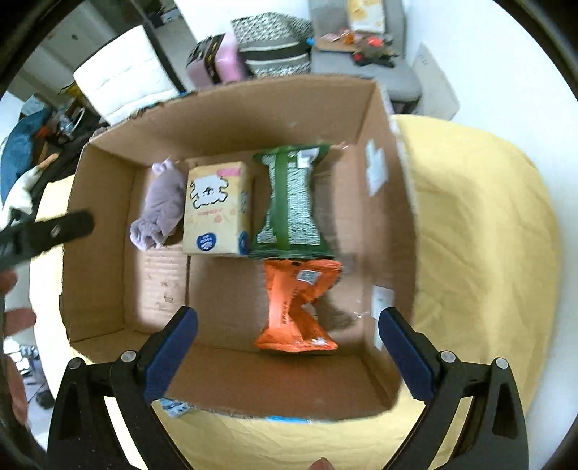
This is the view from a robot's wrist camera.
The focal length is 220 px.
How far does the camera sit from the orange snack bag in cm? Leave out the unit. Not visible? Then just say "NOT_FOUND".
16.9

At which pixel can you see a cardboard box, and how far away, in cm? Not visible? Then just say "NOT_FOUND".
(394, 203), 13.9 cm

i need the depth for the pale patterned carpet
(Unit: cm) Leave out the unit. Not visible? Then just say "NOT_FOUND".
NOT_FOUND

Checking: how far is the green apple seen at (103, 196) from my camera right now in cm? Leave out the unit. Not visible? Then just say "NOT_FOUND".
NOT_FOUND

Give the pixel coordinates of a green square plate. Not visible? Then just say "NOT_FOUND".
NOT_FOUND

Give a pixel on a green snack bag, and its distance along the optical axis in cm. Not visible? Then just say "NOT_FOUND".
(293, 203), 17.4 cm

